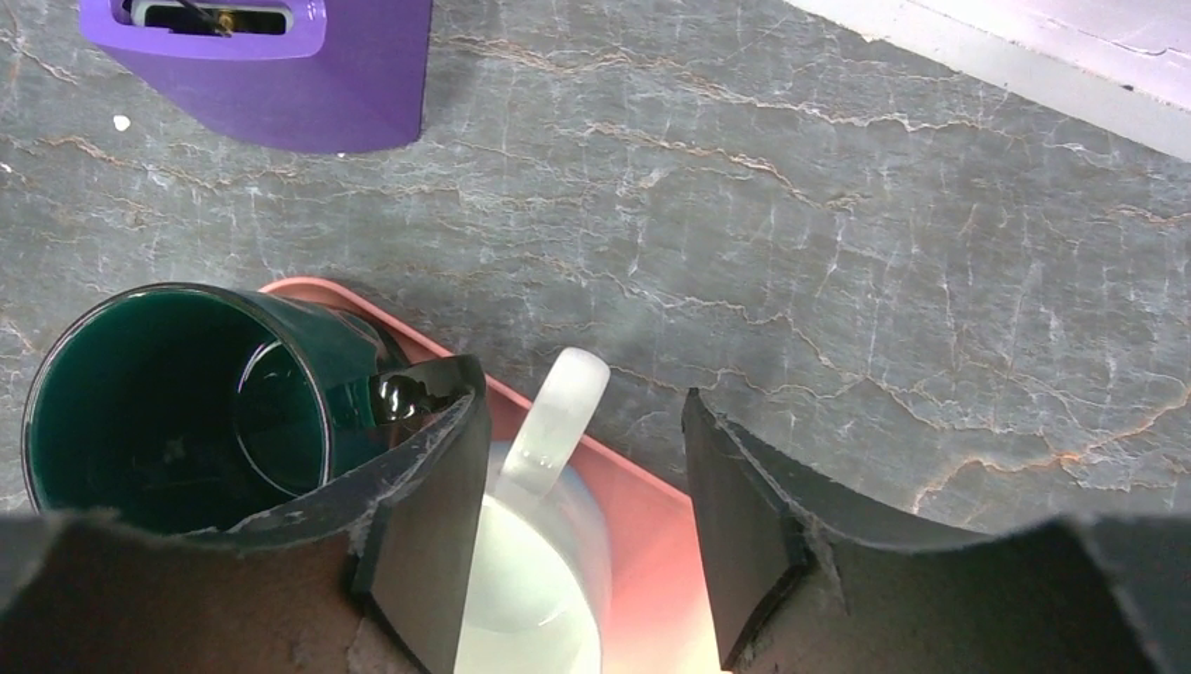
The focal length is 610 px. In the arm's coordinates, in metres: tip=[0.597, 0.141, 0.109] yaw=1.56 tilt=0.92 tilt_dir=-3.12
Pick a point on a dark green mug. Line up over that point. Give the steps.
Dark green mug: pixel (216, 396)
Where the gripper would land: (588, 403)
Error right in the picture: about -0.144 m
Error up in the picture: about -0.003 m
Picture right, in the arm's axes = (cos(yaw), sin(yaw)) = (cos(1.56), sin(1.56)) = (0.011, 1.000)
Picture up, in the arm's axes = (-sin(yaw), cos(yaw)) = (-1.000, 0.011)
Move = error right * picture right + error up * picture up = -0.144 * (0.011, 1.000) + (-0.003) * (-1.000, 0.011) = (0.001, -0.144) m
New position = tip + move = (0.597, 0.141) + (0.001, -0.144) = (0.598, -0.003) m
Distance to move = sqrt(0.001^2 + (-0.144)^2) = 0.144 m
Lined up to begin with (within 0.02 m)? 0.144 >= 0.02, so no
